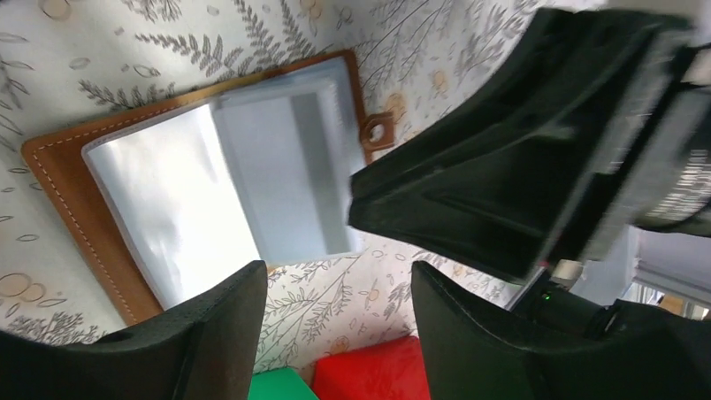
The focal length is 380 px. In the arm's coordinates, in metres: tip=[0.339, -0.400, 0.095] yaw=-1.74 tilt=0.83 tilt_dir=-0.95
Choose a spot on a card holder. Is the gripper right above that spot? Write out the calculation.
Card holder: pixel (50, 152)
Going straight down, the gripper lands at: (269, 222)
Error right in the image ≈ -0.083 m
Error up in the image ≈ 0.042 m
Image right, in the arm's axes = (cos(yaw), sin(yaw)) = (cos(-1.74), sin(-1.74)) = (-0.168, -0.986)
Image up, in the arm's axes = (-sin(yaw), cos(yaw)) = (0.986, -0.168)
Move = error right · image right + error up · image up = -0.083 · (-0.168, -0.986) + 0.042 · (0.986, -0.168) = (0.055, 0.075) m
Target = tip + move = (0.339, -0.400) + (0.055, 0.075) = (0.394, -0.325) m
Length of the move = √(0.055² + 0.075²) = 0.093 m
Lined up (within 0.02 m)? 0.093 ≥ 0.02, so no
